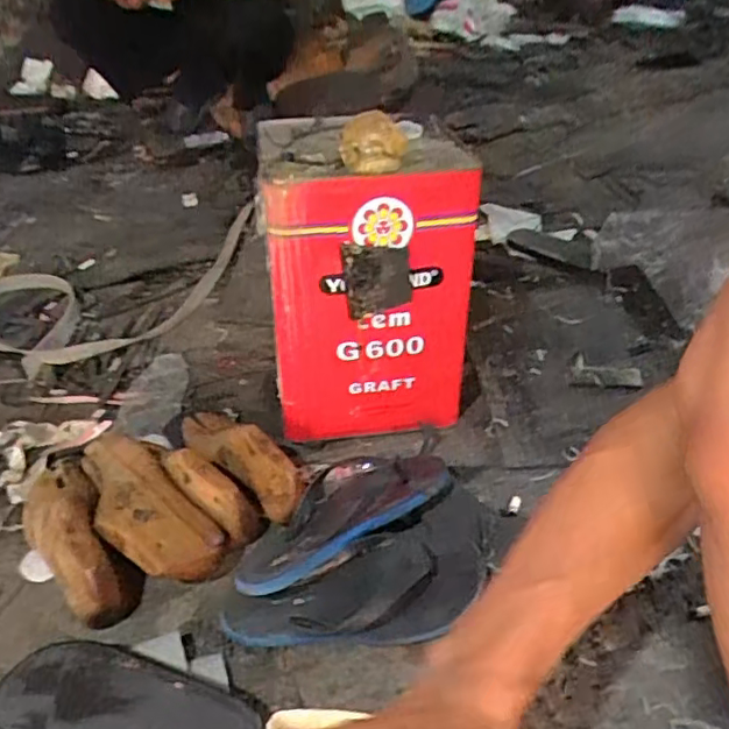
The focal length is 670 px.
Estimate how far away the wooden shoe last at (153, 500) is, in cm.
74.7
